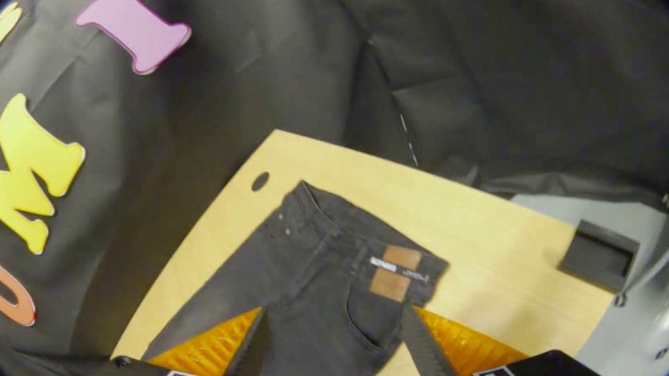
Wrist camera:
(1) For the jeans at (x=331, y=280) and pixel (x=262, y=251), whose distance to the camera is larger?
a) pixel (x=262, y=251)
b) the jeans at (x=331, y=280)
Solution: a
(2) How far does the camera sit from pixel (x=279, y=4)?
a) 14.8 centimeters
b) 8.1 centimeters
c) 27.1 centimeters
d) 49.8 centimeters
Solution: d
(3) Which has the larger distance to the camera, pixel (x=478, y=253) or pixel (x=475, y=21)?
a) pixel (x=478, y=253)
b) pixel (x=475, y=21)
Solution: b
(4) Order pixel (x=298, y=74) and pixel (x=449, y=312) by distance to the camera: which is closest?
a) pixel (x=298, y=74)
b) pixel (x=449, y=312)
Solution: b
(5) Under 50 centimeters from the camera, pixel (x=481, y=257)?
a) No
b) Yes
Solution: b
